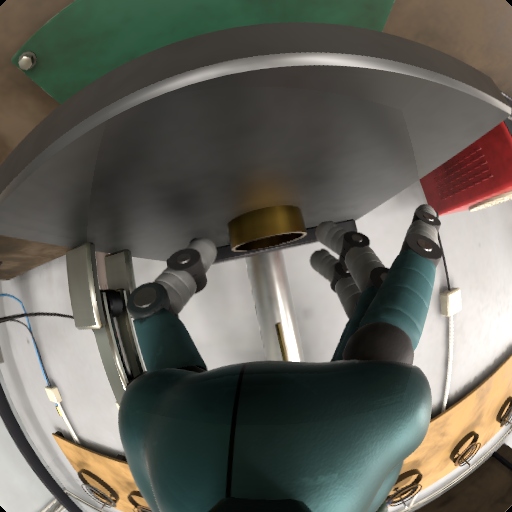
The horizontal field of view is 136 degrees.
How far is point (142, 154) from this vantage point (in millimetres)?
46

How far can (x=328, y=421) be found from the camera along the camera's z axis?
0.024 metres

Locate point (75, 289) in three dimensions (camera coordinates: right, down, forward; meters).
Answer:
(-0.101, 0.019, 0.090)

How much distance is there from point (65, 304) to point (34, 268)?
0.919ft

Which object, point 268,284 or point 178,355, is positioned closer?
point 178,355

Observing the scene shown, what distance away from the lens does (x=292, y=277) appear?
49.8 cm

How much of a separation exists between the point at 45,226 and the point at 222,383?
3.66 inches

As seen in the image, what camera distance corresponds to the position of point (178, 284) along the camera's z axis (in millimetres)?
108

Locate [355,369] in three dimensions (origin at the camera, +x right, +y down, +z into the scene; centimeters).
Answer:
(1.9, 2.2, 3.5)

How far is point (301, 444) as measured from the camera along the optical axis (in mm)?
21

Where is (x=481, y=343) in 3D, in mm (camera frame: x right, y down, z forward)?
(838, 325, 434)

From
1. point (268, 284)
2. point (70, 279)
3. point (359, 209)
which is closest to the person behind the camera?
point (70, 279)

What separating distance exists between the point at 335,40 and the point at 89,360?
844 millimetres

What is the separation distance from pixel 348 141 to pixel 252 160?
3.2 centimetres

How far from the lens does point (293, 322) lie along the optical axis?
306 millimetres

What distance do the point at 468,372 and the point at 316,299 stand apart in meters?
0.720

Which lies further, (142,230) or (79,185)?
(142,230)

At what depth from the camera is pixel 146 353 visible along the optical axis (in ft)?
0.243

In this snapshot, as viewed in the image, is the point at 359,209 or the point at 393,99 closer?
the point at 393,99

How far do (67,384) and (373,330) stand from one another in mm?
1018

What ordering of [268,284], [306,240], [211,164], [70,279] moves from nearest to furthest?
[211,164], [70,279], [306,240], [268,284]

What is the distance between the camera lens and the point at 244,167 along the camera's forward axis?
68 mm

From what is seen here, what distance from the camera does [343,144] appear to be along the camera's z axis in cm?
6.1
